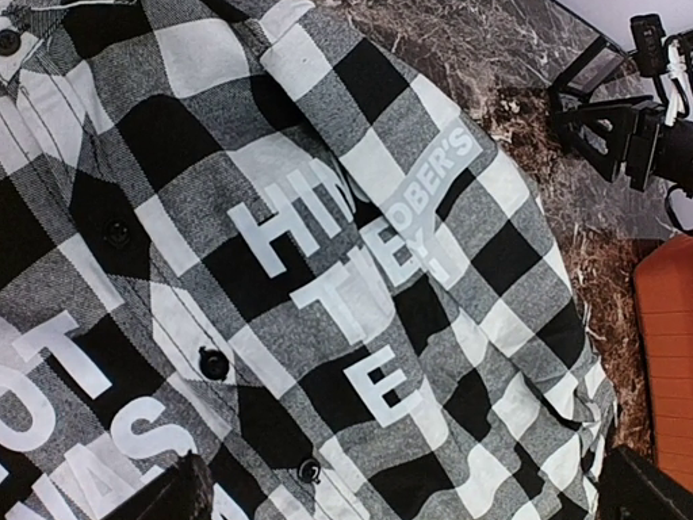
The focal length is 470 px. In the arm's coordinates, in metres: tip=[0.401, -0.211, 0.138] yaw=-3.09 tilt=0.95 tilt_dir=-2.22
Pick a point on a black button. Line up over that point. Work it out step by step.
Black button: pixel (214, 366)
Where the gripper would land: (225, 420)
Error right in the image ~ -0.005 m
Error up in the image ~ 0.023 m
Image right, in the arm's axes = (cos(yaw), sin(yaw)) = (cos(-3.09), sin(-3.09)) = (-0.999, -0.052)
Image up, in the arm's axes = (-sin(yaw), cos(yaw)) = (0.052, -0.999)
Move = error right * image right + error up * image up = -0.005 * (-0.999, -0.052) + 0.023 * (0.052, -0.999) = (0.006, -0.023) m
New position = tip + move = (0.401, -0.211) + (0.006, -0.023) = (0.407, -0.234) m
Length of the move = sqrt(0.006**2 + (-0.023)**2) = 0.024 m
Lined up before moving (within 0.02 m)? 0.024 >= 0.02, so no
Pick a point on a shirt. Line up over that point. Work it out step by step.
Shirt: pixel (263, 260)
Where the gripper would land: (225, 420)
Error right in the image ~ 0.011 m
Error up in the image ~ 0.069 m
Image right, in the arm's axes = (cos(yaw), sin(yaw)) = (cos(-3.09), sin(-3.09)) = (-0.999, -0.052)
Image up, in the arm's axes = (-sin(yaw), cos(yaw)) = (0.052, -0.999)
Move = error right * image right + error up * image up = 0.011 * (-0.999, -0.052) + 0.069 * (0.052, -0.999) = (-0.007, -0.070) m
New position = tip + move = (0.401, -0.211) + (-0.007, -0.070) = (0.394, -0.281) m
Length of the move = sqrt((-0.007)**2 + (-0.070)**2) = 0.070 m
Lined up before moving (within 0.02 m)? 0.070 >= 0.02, so no
